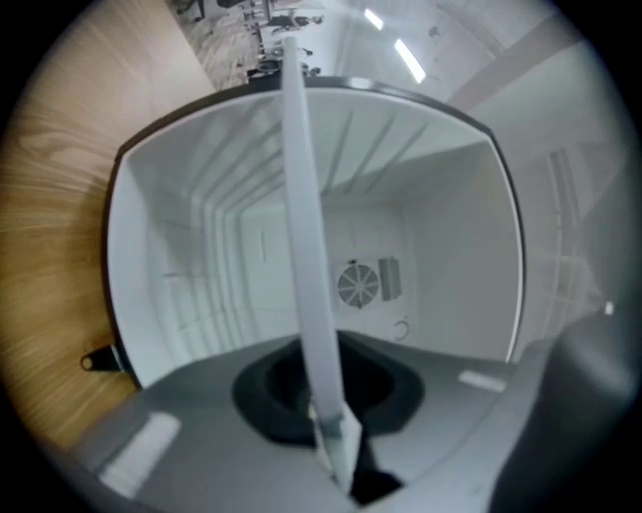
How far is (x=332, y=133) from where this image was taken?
12.0 centimetres

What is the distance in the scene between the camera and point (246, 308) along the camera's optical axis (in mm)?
255

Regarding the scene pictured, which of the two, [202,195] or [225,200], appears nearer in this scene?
[202,195]

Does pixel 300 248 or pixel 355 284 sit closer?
pixel 300 248

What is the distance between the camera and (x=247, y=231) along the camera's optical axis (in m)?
0.26

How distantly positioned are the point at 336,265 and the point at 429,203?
0.646ft

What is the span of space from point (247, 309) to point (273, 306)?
0.05 meters

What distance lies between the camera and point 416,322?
28.4 centimetres

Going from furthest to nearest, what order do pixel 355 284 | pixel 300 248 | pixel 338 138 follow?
pixel 355 284
pixel 338 138
pixel 300 248

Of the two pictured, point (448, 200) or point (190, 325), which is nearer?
point (190, 325)

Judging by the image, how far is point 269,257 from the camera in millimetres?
264

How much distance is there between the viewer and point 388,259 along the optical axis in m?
0.28

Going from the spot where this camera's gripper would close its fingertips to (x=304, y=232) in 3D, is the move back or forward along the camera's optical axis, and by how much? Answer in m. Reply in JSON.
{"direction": "back", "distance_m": 0.055}

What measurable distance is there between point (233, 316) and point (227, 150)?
0.830 ft

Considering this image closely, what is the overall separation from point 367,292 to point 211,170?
0.30 meters

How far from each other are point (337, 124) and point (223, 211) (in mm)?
233

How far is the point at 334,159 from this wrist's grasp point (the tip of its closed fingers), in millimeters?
174

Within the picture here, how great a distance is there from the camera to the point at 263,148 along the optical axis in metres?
0.12

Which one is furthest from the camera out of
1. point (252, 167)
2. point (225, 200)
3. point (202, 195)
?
point (225, 200)

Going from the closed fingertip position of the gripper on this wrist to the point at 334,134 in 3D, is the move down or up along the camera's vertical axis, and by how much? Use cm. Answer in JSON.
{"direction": "up", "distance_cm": 16.9}

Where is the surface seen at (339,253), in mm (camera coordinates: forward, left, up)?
(276, -32, 3)

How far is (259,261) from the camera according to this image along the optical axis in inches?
10.32

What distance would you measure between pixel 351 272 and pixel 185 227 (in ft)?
0.88

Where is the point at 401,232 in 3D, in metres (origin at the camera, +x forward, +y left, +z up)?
(0.290, -0.165, 0.047)

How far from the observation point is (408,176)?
0.20 metres

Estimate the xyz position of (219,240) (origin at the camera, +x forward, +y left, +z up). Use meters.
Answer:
(0.227, 0.174, 0.025)

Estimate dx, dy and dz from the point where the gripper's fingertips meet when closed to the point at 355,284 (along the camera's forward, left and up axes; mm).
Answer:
(164, -54, 1)
